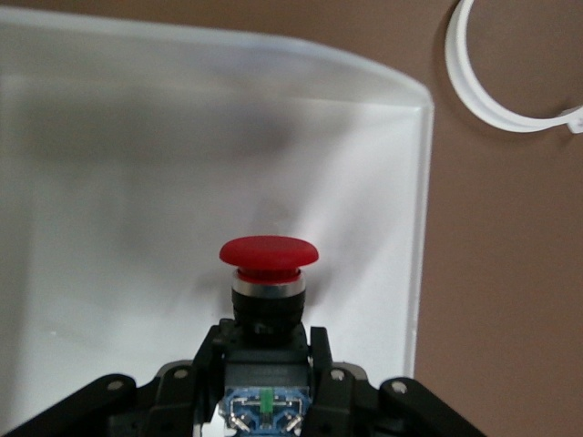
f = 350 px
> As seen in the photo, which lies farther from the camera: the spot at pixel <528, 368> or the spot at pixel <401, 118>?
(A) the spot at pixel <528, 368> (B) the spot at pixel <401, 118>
A
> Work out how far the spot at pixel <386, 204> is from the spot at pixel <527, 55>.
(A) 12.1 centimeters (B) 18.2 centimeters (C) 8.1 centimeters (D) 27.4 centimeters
D
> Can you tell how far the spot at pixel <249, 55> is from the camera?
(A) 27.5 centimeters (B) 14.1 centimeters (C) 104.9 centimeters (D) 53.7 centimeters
B
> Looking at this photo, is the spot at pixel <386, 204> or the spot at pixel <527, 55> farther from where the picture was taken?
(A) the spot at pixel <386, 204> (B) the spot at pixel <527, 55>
B
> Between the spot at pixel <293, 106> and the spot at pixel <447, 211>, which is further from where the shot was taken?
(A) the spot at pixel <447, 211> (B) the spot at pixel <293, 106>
A
